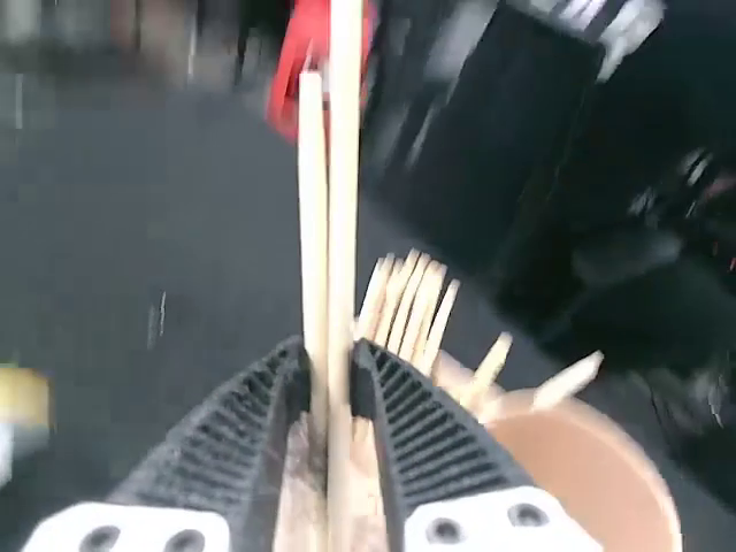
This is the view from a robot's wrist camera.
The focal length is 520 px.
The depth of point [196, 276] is 0.43 m.
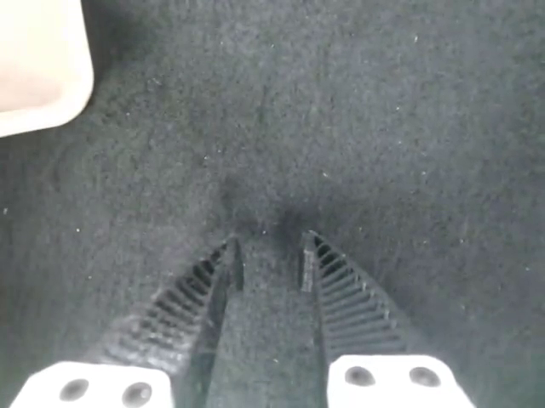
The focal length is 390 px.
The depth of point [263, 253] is 0.14 m.
